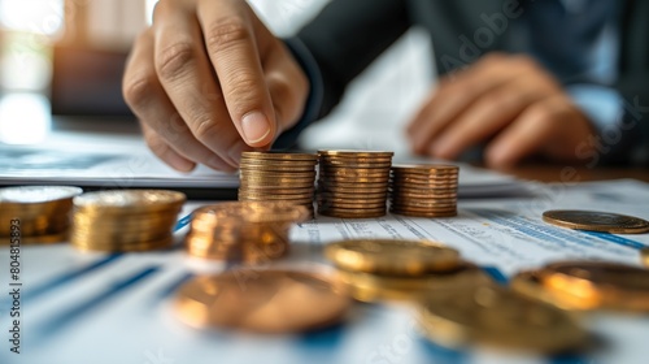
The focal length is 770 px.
- the short coin stack at [243, 230] depth value: 14.1 cm.
- measured depth of the copper coin at [262, 300]: 11.7 cm.
- farther from viewpoint the point at [9, 226] vs the point at [364, 208]: The point at [364, 208].
- the copper coin at [262, 300] distance from the short coin stack at [243, 230]: 2.6 cm.
- distance from camera to the point at [169, 9]: 20.5 cm.
